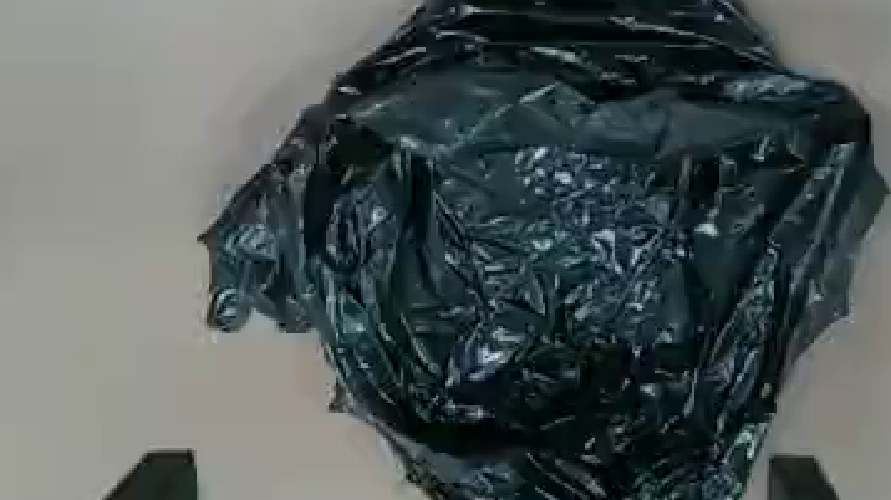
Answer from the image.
Query: After a 27 centimetres push forward along its pointing axis, is the end effector still shy of the black bag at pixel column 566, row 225?
Result: Yes.
Query: Compute the lateral displacement of the black bag from the center of the fingertips.
Result: 1.7 centimetres right.
